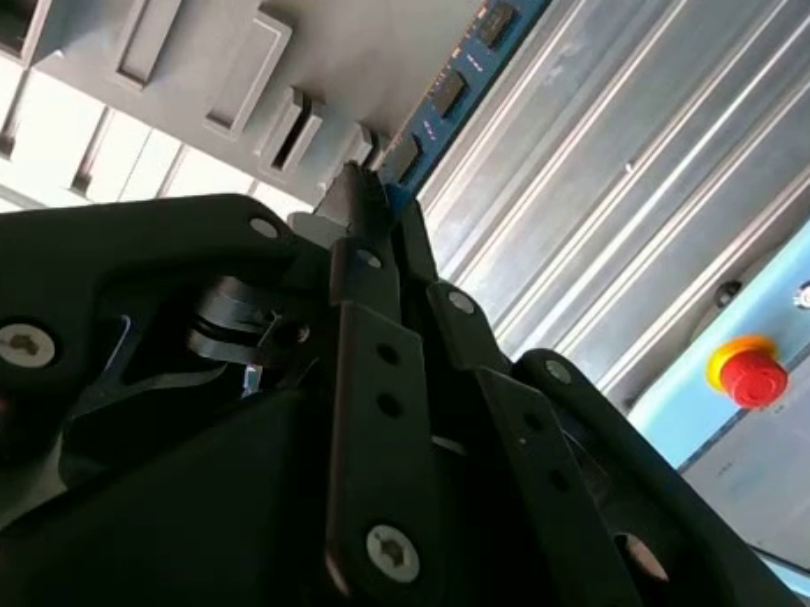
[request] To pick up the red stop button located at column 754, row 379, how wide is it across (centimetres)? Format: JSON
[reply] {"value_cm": 2.9}
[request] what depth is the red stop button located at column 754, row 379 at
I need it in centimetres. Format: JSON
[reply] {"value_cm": 34.6}
